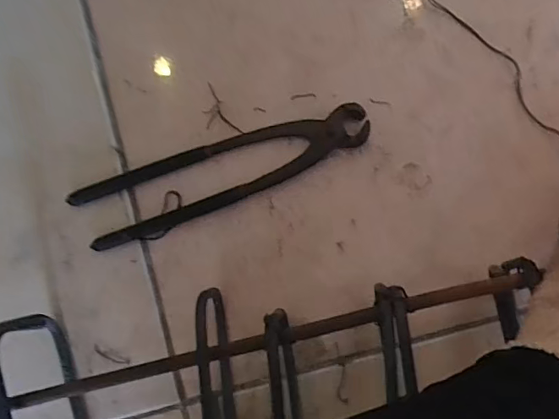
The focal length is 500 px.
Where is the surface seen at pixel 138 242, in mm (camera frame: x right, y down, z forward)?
(-106, 25, 375)

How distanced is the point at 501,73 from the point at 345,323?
227 mm

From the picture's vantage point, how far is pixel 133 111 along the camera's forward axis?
383 millimetres

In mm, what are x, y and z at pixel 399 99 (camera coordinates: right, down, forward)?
(90, -83, 376)

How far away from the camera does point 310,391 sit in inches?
14.43

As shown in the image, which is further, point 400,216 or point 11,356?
point 400,216

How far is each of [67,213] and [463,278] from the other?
0.296m

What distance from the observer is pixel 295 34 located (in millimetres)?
381

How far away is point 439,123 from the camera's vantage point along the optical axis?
0.375m

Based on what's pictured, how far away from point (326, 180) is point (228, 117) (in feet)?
0.287

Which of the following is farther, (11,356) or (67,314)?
(67,314)

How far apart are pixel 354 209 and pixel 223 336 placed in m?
0.135

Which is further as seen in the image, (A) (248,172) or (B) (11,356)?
(A) (248,172)

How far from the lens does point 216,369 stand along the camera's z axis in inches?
14.27

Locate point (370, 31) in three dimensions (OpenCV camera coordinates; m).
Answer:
(0.069, -0.135, 0.379)

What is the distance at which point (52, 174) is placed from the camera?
37.3cm

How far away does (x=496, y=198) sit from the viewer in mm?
371

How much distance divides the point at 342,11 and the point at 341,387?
28.1 centimetres

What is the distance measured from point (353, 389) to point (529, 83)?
0.261 meters

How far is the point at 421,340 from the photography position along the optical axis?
361 mm

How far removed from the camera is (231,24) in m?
0.383
